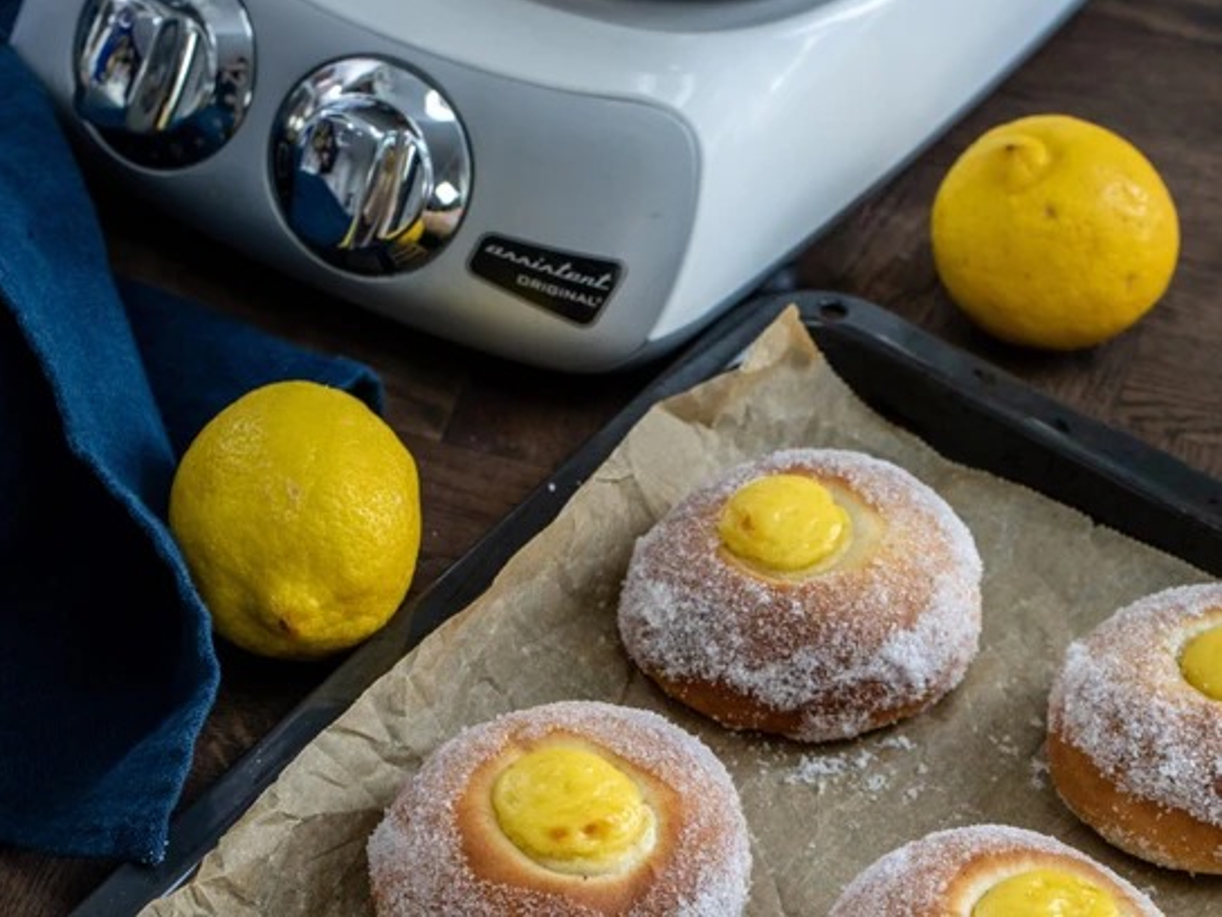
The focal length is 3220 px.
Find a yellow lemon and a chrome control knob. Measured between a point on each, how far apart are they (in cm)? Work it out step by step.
Yellow lemon: at (297, 520), depth ≈ 82.3 cm
Chrome control knob: at (371, 167), depth ≈ 90.4 cm
Gap across the image ≈ 9.3 cm
Depth gap = 90.4 - 82.3 = 8.1 cm
Distance = sqrt(gap across the image^2 + depth gap^2) = sqrt(9.3^2 + 8.1^2) = 12.3 cm
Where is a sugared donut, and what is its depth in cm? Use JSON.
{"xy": [567, 823], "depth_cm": 76.3}
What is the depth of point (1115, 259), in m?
0.924
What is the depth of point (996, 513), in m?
0.900
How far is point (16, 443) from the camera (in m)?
0.860
